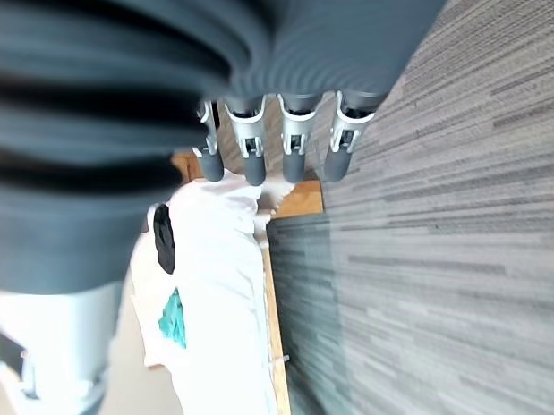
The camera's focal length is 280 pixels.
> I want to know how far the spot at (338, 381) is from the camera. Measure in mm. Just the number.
1183
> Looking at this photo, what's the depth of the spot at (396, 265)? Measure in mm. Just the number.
881
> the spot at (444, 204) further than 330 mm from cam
Yes.
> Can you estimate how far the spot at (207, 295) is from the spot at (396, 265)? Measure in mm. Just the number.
606
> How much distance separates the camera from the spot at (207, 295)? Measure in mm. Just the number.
907
